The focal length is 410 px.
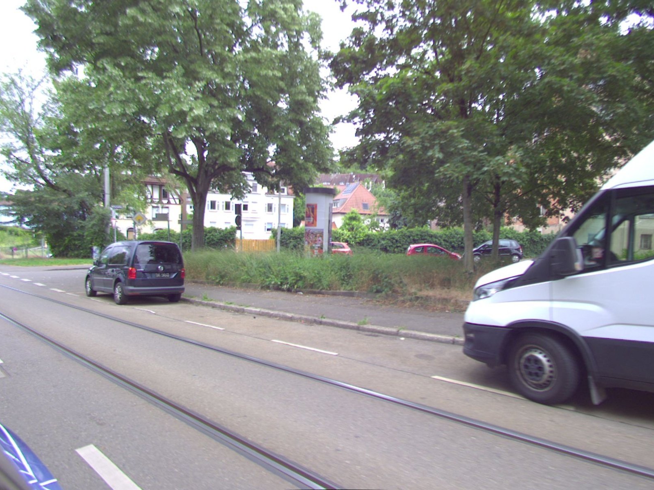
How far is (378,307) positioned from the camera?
9637 mm

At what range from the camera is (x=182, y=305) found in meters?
12.1

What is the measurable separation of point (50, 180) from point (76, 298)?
30.5 metres

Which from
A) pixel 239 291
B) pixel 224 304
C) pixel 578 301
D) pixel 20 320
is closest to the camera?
pixel 578 301

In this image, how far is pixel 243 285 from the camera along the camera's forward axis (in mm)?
14187

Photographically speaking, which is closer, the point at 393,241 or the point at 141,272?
the point at 141,272

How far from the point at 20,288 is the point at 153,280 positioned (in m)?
9.14

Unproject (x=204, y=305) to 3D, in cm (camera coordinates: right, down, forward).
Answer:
(-352, 170, 1186)

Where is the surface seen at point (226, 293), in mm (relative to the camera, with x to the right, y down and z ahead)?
(-3275, 1544, 13424)

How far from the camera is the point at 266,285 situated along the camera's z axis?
13.3 m

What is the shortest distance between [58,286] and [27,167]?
2235 centimetres

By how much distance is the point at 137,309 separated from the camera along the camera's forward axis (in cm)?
1100

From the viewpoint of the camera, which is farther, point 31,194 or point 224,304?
point 31,194

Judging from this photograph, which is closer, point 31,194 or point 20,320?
point 20,320

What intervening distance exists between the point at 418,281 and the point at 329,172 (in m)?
12.5

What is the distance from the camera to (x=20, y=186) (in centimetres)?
3322

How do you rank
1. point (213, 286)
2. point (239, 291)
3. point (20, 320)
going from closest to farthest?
point (20, 320)
point (239, 291)
point (213, 286)

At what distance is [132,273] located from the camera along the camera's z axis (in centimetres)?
1115

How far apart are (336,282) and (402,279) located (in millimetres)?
2169

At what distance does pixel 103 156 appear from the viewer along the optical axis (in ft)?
59.7

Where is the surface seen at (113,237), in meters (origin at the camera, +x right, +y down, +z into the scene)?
(-18.38, -0.65, 35.67)

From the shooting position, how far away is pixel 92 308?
1080 cm

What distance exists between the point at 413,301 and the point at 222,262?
348 inches
